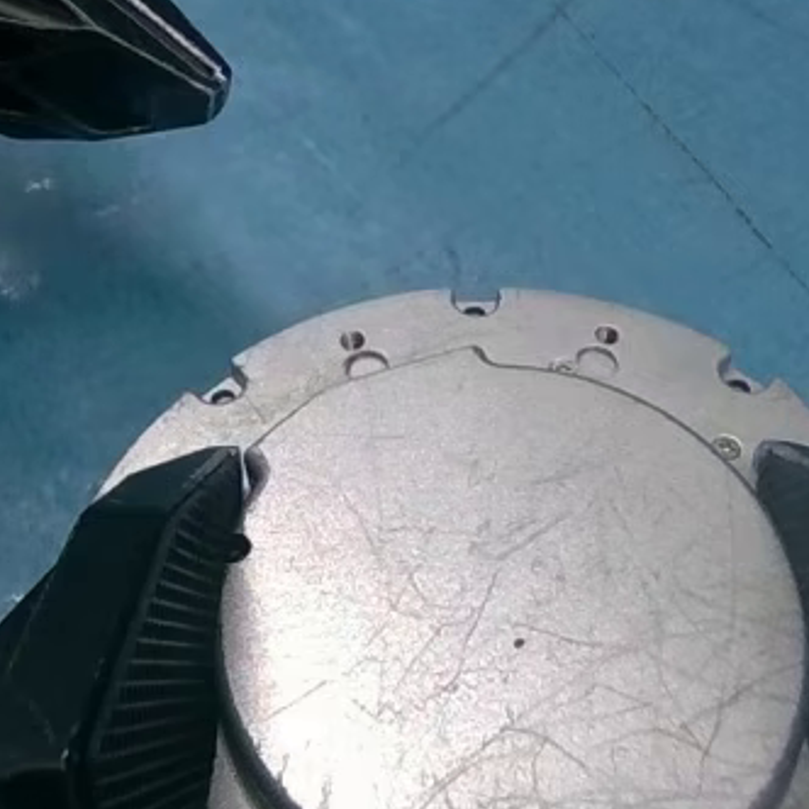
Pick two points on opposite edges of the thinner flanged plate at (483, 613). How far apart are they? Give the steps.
Real span ≈ 5.3 cm
Endpoints: (230, 588), (802, 646)
Span in the image = √((802 − 230)² + (646 − 588)²) = 575 px
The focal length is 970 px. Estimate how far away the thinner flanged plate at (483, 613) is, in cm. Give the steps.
Distance from the camera = focal length × real span / span in the image = 970 × 5.3 / 575 = 8.9 cm
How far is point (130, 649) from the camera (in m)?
0.070
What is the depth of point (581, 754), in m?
0.081
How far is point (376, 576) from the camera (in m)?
0.093
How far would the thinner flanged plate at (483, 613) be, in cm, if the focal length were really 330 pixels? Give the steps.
Distance from the camera = focal length × real span / span in the image = 330 × 5.3 / 575 = 3.0 cm
